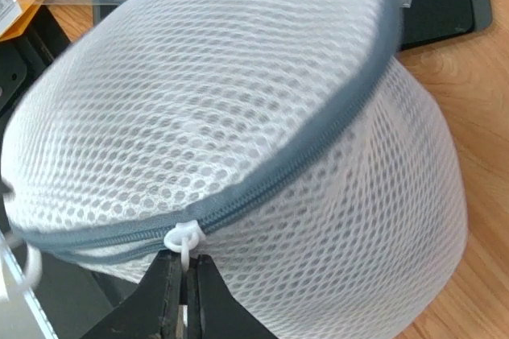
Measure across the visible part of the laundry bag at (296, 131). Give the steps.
Physical size ≈ 15.6 cm
Endpoints: (72, 46), (464, 195)
Size in the image = √((464 − 72)² + (195 − 46)²) = 419 px
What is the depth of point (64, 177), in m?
0.159
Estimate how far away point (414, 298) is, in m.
0.197
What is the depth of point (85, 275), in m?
0.380
